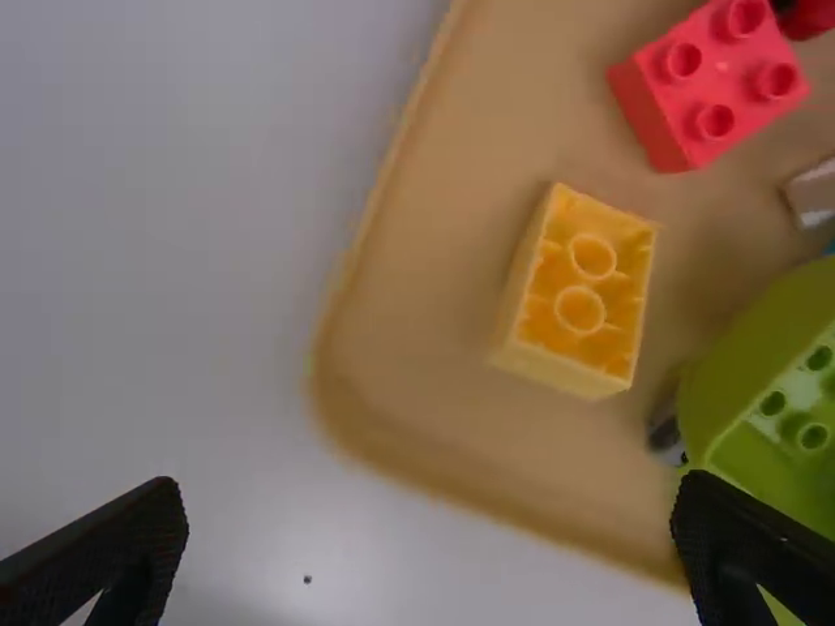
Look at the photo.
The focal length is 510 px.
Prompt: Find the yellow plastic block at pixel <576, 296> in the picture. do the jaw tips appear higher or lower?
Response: Lower

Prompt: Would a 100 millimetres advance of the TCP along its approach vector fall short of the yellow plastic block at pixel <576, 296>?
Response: No

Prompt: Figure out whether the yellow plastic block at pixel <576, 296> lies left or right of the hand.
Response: Right

